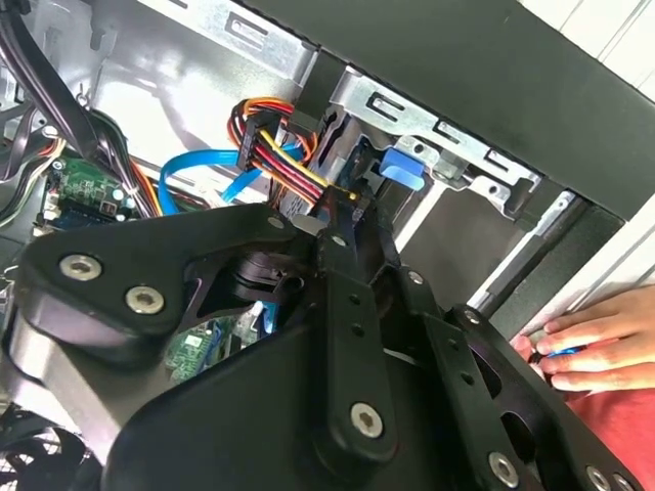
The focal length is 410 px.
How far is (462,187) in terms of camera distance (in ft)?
0.519

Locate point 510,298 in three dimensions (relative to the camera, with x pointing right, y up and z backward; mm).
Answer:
(77, -23, -169)

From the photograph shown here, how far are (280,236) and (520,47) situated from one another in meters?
0.090

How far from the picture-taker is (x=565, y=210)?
15.4cm

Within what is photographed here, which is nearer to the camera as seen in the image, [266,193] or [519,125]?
[519,125]

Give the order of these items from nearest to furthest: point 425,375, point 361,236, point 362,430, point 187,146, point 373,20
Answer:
point 362,430
point 425,375
point 373,20
point 361,236
point 187,146

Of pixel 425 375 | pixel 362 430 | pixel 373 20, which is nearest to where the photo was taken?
pixel 362 430

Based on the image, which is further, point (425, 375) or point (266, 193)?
point (266, 193)

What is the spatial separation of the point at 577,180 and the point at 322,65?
98mm

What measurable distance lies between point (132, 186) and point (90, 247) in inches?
6.96

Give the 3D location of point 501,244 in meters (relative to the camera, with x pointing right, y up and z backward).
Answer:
(0.081, -0.001, -0.187)

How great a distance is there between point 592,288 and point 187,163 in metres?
0.412

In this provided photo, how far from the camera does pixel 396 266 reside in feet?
0.437

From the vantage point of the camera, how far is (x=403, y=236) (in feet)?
0.564

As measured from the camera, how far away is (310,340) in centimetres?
8.6

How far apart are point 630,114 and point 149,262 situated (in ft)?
0.498

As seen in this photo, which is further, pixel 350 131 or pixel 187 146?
pixel 187 146

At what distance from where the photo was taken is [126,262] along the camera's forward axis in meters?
0.076

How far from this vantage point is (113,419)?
6.2 cm

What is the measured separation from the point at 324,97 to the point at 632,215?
0.123 m

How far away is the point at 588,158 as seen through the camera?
0.138m

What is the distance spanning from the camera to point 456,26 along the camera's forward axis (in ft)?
0.376

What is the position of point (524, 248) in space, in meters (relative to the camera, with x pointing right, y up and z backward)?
(0.080, -0.002, -0.163)
